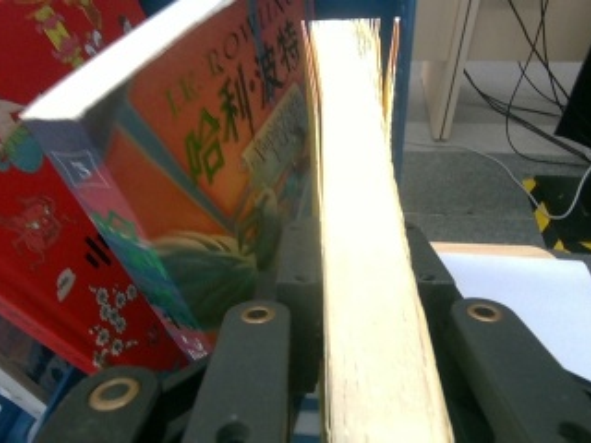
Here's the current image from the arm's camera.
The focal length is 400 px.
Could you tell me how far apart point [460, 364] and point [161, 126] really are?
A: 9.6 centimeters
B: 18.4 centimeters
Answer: A
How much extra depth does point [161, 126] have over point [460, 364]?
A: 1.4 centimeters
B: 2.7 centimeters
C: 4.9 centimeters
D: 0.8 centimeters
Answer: C
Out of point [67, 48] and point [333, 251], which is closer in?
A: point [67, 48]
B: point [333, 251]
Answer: B
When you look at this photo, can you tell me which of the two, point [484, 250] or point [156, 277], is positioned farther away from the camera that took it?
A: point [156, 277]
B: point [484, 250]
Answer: B
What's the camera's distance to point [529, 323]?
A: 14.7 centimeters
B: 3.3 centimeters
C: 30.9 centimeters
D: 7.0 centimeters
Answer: C
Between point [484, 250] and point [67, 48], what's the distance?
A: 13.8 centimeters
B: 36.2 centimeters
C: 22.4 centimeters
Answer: B
